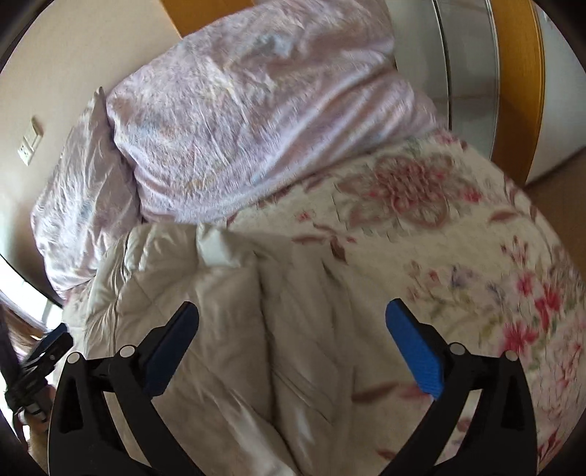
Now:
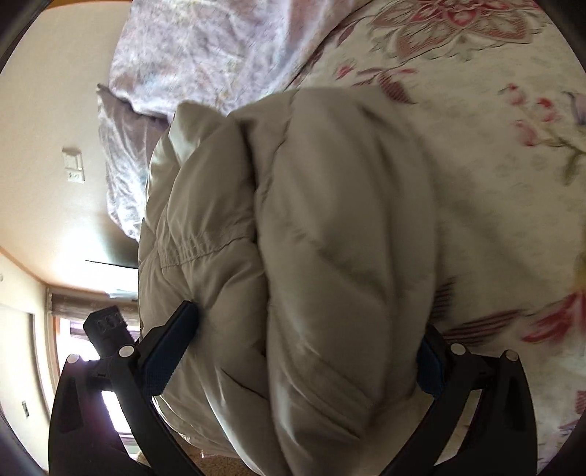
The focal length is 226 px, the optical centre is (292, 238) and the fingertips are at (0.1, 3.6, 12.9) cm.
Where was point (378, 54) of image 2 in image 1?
[333, 216]
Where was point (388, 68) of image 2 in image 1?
[337, 231]
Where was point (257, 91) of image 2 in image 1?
[224, 195]
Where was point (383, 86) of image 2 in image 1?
[332, 246]
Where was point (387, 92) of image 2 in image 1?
[334, 251]
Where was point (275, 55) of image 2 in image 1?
[255, 175]
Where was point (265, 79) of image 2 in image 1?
[236, 189]
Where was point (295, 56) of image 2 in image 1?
[268, 183]
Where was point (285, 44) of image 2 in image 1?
[267, 171]
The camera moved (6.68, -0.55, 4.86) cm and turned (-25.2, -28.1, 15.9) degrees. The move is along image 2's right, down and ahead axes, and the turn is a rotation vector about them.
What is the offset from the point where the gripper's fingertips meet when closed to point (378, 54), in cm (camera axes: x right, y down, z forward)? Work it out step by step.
In image 1: (333, 216)
Lens distortion: too large to triangulate
Depth by eye ≈ 12.8 cm
Right of the camera ≈ 7.0 cm
Down from the camera ≈ -15.0 cm
From the fingertips = (right, down, depth) - fingertips = (7.0, -15.0, 12.8) - (0.1, 3.6, 12.9) = (6.9, -18.6, -0.1) cm
If I closed now, would that point be between the fingertips? no
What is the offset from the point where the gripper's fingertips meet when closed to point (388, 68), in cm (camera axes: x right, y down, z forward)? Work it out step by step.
In image 1: (337, 231)
Lens distortion: too large to triangulate
Depth by eye ≈ 12.1 cm
Right of the camera ≈ 7.2 cm
Down from the camera ≈ -12.7 cm
From the fingertips = (right, down, depth) - fingertips = (7.2, -12.7, 12.1) - (0.1, 3.6, 12.9) = (7.1, -16.3, -0.8) cm
If I closed now, would that point be between the fingertips? no
